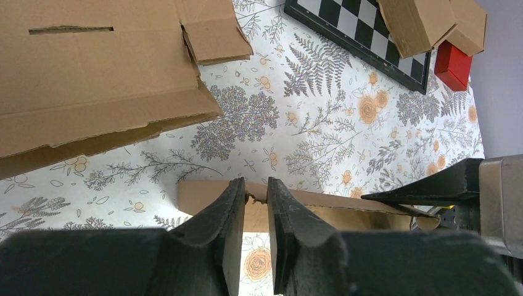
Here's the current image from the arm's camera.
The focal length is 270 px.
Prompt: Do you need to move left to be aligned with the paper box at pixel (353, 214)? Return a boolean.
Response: False

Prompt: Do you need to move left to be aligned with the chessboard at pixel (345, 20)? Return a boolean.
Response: False

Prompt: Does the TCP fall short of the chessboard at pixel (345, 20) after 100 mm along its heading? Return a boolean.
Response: True

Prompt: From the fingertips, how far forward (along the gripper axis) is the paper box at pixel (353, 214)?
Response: 0.020 m.

